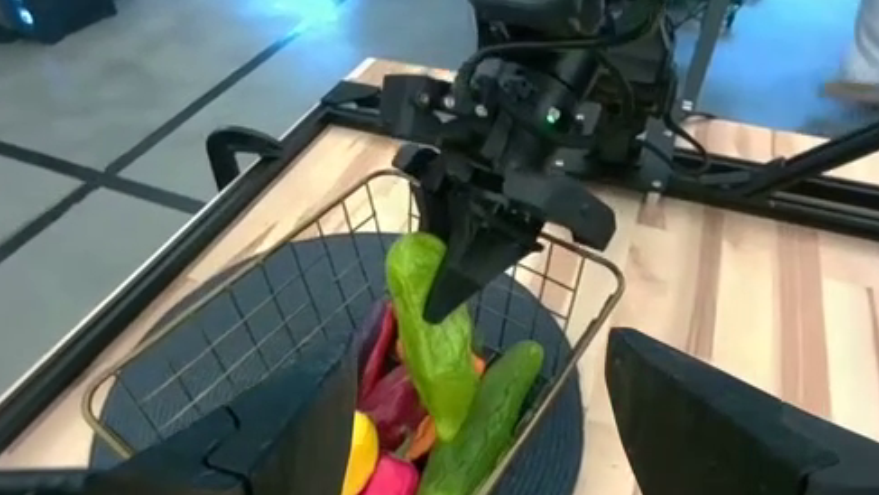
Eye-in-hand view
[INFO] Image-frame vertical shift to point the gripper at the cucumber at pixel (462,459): down
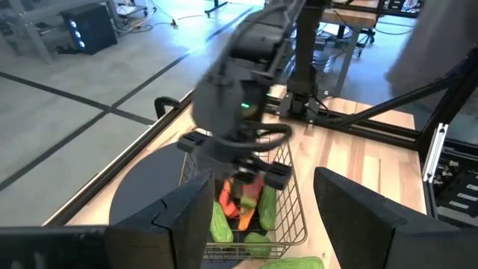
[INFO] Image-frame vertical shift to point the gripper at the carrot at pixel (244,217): down
